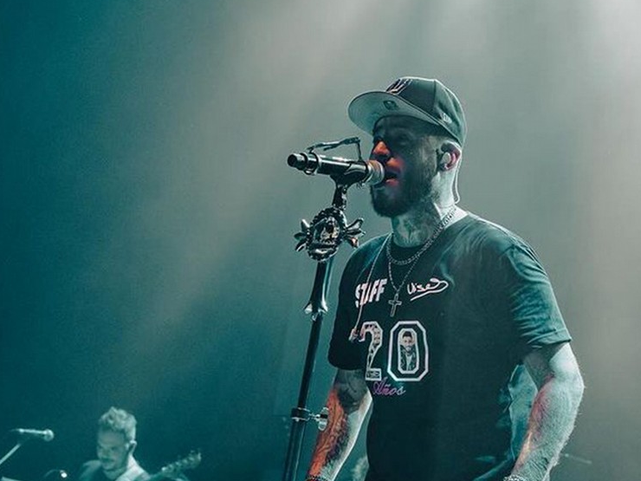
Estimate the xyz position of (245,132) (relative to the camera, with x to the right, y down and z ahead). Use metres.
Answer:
(-0.60, -0.87, 7.70)

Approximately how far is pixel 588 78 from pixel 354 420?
5646 millimetres

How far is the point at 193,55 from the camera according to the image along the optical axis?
746 centimetres

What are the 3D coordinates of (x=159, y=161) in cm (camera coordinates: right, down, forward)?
(-126, -62, 753)

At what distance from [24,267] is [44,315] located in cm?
39

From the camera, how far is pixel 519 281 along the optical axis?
2.42 m

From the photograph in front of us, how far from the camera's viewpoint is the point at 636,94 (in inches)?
299

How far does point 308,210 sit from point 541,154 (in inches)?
81.8

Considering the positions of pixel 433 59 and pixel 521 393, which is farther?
pixel 433 59

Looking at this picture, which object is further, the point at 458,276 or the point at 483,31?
the point at 483,31

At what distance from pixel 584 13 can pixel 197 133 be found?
10.5 feet

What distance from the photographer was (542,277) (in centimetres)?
246

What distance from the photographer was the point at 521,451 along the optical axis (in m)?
2.23

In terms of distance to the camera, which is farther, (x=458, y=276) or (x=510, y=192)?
(x=510, y=192)

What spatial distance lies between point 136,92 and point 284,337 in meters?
2.26

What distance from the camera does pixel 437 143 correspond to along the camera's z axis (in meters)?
2.75

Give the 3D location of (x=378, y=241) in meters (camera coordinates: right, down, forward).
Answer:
(0.18, 0.00, 2.95)

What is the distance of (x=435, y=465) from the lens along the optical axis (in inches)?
92.5

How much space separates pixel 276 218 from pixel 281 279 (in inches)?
20.0

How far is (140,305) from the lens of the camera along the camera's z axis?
24.7ft

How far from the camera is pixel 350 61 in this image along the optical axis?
7.68 metres
